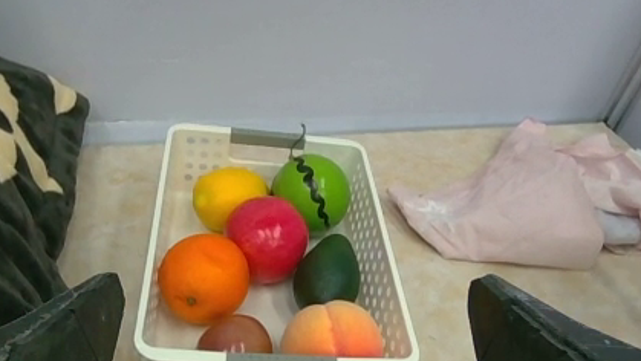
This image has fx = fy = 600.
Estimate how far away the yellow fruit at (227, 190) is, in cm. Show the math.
Physical size ≈ 7.2 cm
Opposite edges: (198, 216), (251, 170)
Apparent size = √((251 - 198)² + (216 - 170)²) = 70 px
Depth = focal length × physical size / apparent size = 600 × 7.2 / 70 = 61.7 cm
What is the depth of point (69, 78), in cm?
68.6
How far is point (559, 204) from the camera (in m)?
0.662
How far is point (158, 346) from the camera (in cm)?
51.0
